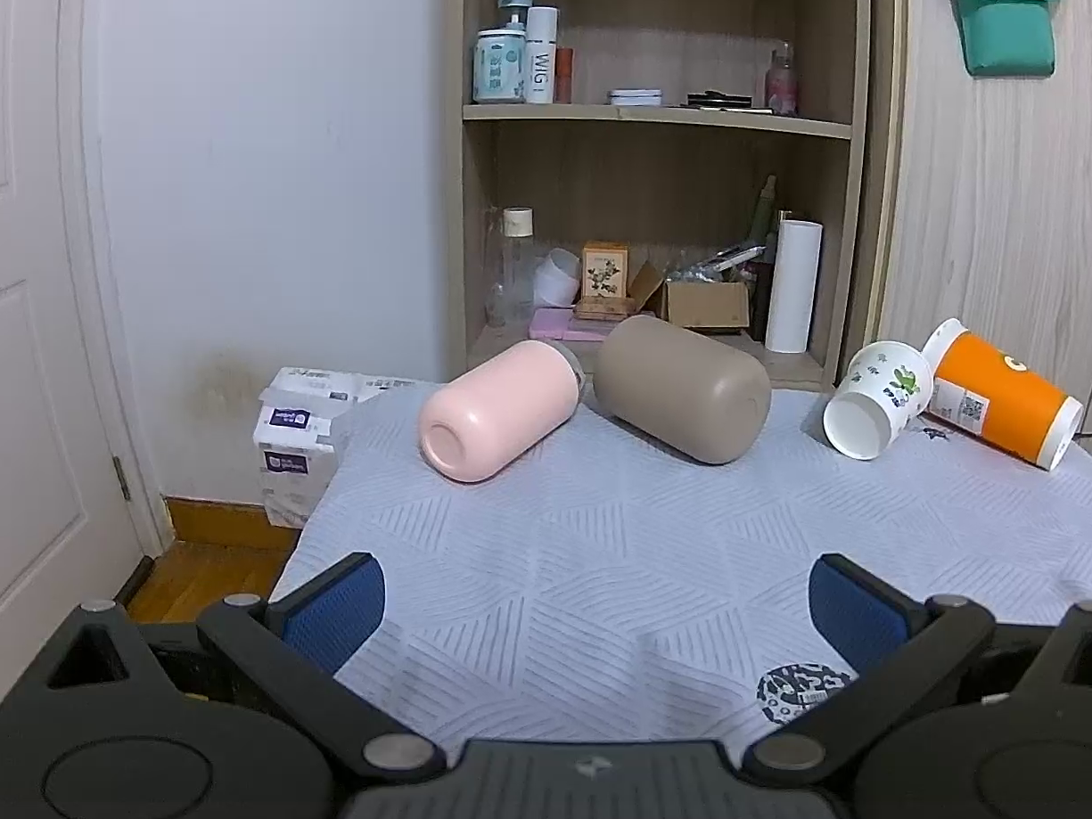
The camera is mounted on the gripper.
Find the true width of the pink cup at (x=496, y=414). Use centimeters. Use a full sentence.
The width of the pink cup at (x=496, y=414) is 6.1 cm.
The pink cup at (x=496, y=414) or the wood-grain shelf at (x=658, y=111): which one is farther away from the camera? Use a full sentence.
Depth comparison of the pink cup at (x=496, y=414) and the wood-grain shelf at (x=658, y=111): the farther is the wood-grain shelf.
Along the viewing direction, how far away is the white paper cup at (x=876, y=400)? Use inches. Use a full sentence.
The z-distance from the camera to the white paper cup at (x=876, y=400) is 16.5 in.
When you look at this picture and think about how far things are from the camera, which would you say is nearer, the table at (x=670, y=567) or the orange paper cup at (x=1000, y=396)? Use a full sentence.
In this photo, of the table at (x=670, y=567) and the orange paper cup at (x=1000, y=396), the one closer to the camera is the table.
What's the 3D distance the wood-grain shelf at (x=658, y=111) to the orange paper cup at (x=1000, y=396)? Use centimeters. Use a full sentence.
The wood-grain shelf at (x=658, y=111) and the orange paper cup at (x=1000, y=396) are 48.4 cm apart.
